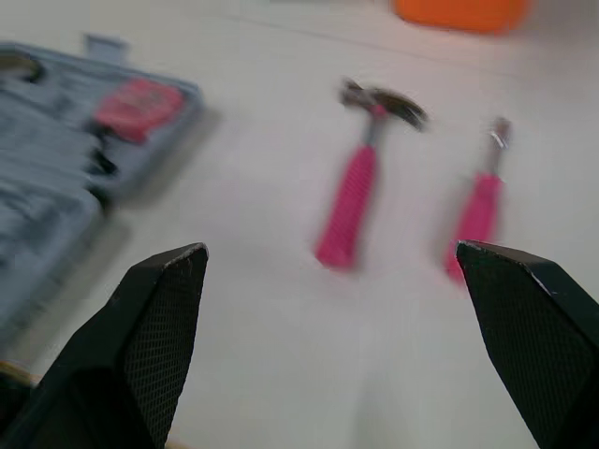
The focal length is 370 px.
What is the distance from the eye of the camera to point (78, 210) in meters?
0.21

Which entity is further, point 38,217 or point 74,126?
point 74,126

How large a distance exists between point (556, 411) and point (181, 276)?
0.08 meters

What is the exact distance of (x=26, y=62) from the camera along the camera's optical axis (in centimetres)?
32.2

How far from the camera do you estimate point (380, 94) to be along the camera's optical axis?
1.017ft

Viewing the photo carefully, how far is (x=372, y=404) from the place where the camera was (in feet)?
0.54

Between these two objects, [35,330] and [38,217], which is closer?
[35,330]

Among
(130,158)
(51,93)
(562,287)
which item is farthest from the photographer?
(51,93)

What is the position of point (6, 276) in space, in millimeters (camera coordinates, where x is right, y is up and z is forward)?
(-156, -27, 191)

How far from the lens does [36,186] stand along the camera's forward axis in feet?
0.74

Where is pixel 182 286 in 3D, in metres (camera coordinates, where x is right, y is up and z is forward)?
(-0.027, -0.014, 0.082)

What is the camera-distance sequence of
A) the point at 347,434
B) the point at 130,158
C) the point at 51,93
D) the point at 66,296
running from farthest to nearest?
the point at 51,93, the point at 130,158, the point at 66,296, the point at 347,434

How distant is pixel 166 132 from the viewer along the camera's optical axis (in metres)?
0.26

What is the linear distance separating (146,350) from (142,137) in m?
0.24

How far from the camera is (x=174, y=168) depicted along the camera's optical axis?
26.3 centimetres

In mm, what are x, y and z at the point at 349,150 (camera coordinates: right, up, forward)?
(37, 58, 282)

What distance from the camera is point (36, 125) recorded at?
10.97 inches

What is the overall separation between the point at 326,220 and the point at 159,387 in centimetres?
18.1

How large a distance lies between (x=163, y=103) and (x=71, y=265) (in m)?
0.14

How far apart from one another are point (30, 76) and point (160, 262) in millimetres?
341

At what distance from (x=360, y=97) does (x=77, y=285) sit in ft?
0.83

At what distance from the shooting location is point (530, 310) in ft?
0.23

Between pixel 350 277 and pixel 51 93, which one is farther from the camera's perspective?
pixel 51 93
